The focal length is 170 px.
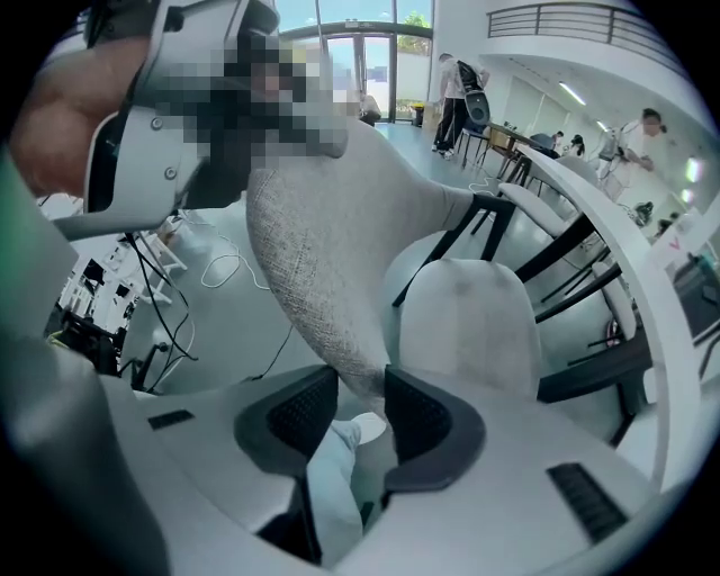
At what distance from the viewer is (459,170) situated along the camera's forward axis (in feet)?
5.62

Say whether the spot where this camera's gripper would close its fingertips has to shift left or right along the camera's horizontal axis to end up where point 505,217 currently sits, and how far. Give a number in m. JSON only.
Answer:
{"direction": "right", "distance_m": 0.371}

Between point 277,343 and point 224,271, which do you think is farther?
point 224,271

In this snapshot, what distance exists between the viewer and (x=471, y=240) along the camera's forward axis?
106.4cm

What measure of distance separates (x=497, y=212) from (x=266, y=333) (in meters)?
1.05

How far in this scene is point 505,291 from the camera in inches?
14.73

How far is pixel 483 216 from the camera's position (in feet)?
3.20

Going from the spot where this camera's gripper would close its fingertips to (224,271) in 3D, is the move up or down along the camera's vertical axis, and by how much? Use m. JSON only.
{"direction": "up", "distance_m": 0.130}

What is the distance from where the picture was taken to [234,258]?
3.554 ft

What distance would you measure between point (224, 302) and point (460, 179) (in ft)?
8.07

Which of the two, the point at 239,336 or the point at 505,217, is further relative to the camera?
the point at 239,336

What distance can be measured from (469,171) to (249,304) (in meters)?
2.69

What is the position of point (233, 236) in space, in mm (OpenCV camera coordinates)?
(-1092, -391, 1223)

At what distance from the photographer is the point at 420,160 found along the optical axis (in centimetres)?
187.5

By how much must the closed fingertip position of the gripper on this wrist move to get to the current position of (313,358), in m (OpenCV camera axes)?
(-0.216, 0.304, 0.632)

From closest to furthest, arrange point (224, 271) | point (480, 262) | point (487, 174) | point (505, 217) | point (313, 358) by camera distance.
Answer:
point (505, 217), point (480, 262), point (313, 358), point (224, 271), point (487, 174)

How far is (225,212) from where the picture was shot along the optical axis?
1475 millimetres

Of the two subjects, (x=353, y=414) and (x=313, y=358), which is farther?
(x=313, y=358)

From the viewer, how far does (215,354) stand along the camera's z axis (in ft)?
2.39

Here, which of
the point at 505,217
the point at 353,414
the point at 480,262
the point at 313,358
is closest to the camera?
the point at 505,217

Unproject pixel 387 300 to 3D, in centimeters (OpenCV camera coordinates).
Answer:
(14.1, 9.8, 88.6)

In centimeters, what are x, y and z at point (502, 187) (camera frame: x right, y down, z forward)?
(79.5, -53.6, 70.9)

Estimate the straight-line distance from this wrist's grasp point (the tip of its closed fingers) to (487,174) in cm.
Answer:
272.6

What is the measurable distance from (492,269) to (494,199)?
200 millimetres

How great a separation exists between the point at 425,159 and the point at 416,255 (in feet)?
5.97

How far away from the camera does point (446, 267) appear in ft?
1.42

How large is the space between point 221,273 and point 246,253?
24.1 cm
